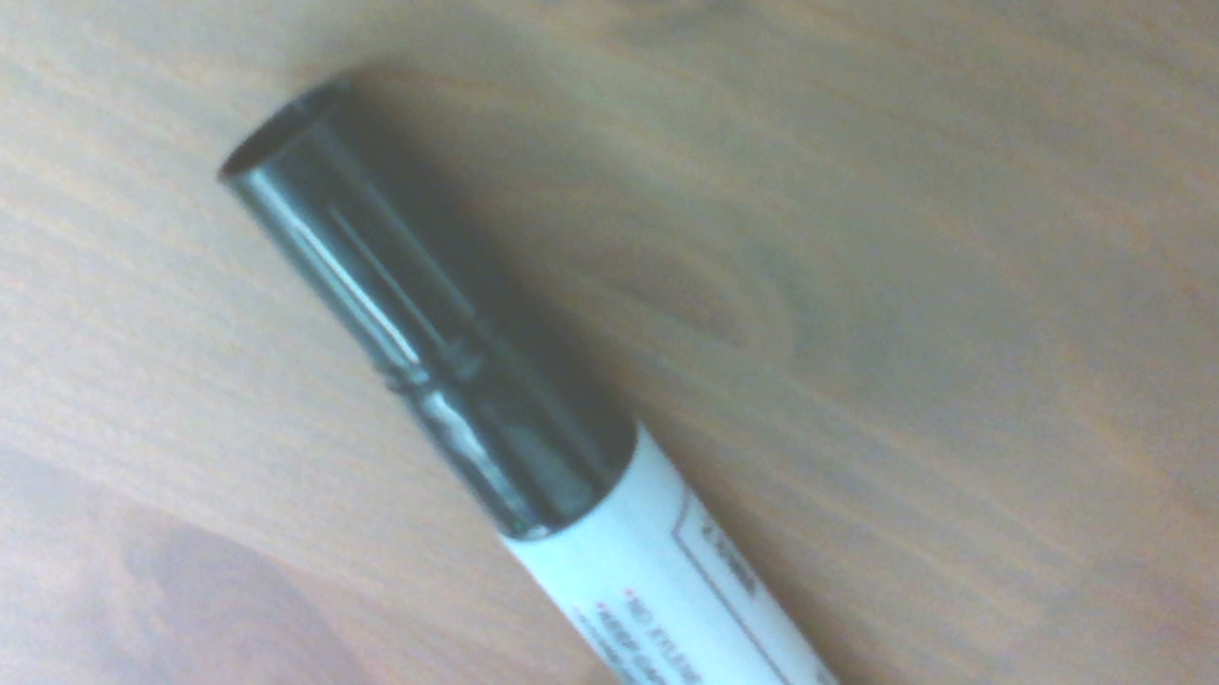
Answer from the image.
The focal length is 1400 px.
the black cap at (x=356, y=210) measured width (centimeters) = 1.2
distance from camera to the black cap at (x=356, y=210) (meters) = 0.106
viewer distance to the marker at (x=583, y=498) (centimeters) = 11.5
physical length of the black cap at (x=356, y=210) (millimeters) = 41
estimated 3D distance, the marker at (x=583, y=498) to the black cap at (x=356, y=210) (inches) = 1.2
